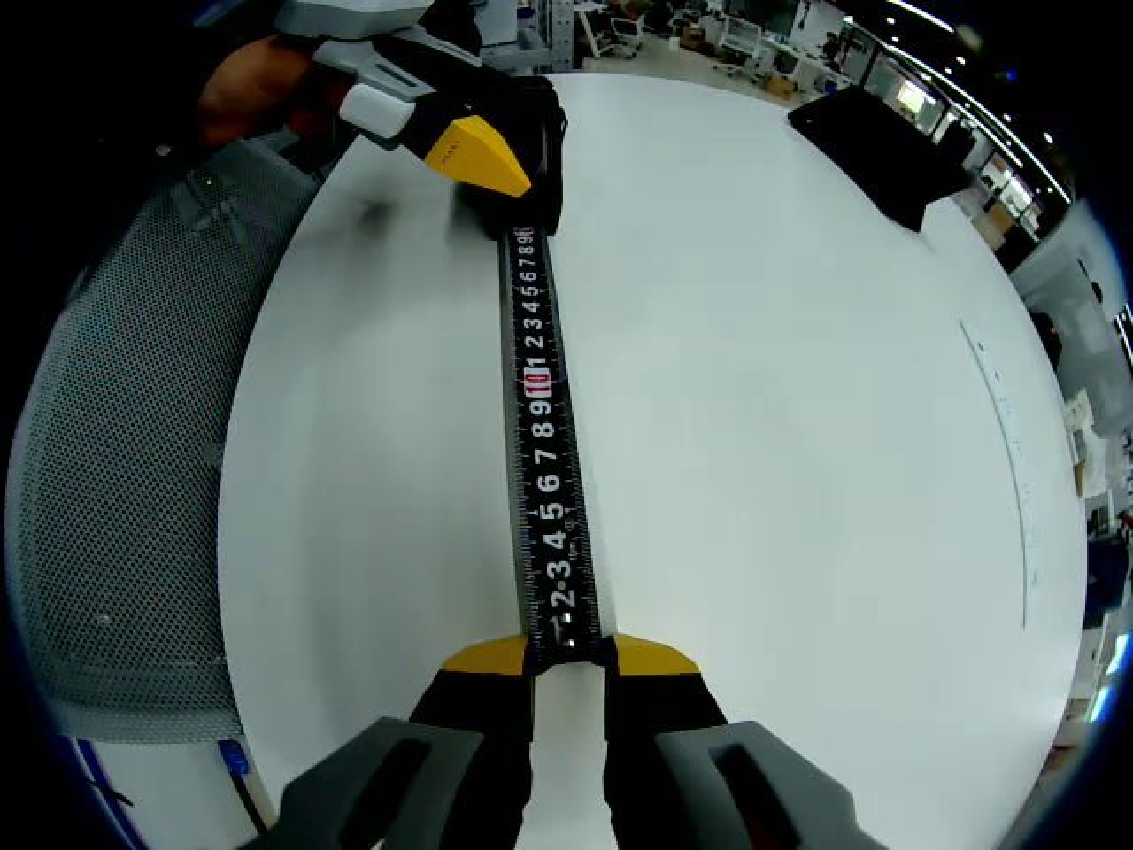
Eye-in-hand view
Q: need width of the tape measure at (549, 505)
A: roughly 23 mm
